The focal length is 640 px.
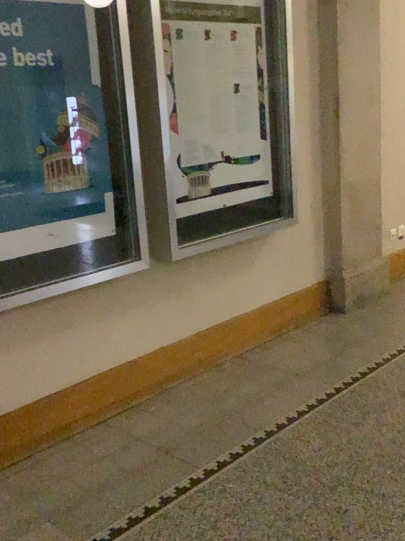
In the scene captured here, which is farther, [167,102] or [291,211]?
[291,211]

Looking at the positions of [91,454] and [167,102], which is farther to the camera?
[167,102]

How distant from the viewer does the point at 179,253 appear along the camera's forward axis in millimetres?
3344

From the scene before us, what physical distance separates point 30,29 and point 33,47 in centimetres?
7

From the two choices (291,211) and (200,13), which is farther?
(291,211)

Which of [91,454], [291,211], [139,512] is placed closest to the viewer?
[139,512]

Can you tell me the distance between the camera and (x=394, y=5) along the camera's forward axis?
4.81 metres

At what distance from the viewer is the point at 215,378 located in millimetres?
3601

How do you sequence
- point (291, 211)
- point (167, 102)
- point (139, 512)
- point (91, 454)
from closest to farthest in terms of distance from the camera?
point (139, 512) < point (91, 454) < point (167, 102) < point (291, 211)

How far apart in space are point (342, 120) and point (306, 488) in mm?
2593

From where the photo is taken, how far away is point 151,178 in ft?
10.4

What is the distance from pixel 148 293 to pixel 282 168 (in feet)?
3.93

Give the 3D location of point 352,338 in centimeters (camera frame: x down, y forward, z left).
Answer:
(42, 400, -93)

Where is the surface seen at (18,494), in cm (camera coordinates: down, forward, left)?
(89, 261, 74)

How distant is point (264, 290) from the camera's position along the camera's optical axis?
13.4 feet

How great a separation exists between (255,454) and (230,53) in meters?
2.12

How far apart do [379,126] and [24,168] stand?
2924mm

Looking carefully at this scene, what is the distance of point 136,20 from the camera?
300 centimetres

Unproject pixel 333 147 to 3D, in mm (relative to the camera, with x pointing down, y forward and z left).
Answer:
(-826, 4291, -886)

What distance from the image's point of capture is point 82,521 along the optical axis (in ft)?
7.91

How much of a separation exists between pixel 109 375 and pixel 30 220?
934 mm

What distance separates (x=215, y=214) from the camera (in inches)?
141

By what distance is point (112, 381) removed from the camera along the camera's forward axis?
3.27 metres
